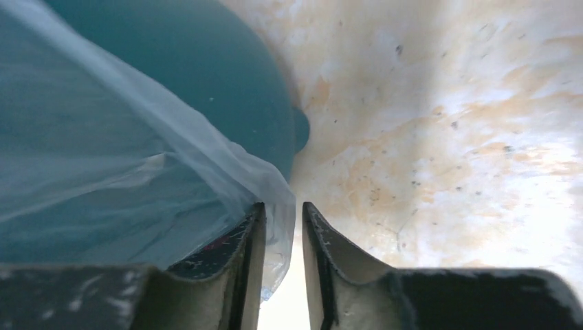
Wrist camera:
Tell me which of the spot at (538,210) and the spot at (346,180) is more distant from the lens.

the spot at (346,180)

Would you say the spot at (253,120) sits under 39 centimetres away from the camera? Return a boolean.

true

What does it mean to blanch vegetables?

Boil briefly, then chill in ice water

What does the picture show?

A dark two-fingered gripper is at the edge of a thin, pale blue-grey plastic bag in a rounded teal container, above a mottled pale surface.

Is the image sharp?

No, it looks soft and somewhat blurry.

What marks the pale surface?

It has irregular orange-brown mottling.

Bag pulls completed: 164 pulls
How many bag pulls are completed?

164 pulls

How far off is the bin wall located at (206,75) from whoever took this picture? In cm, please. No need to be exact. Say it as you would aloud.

fifteen centimetres

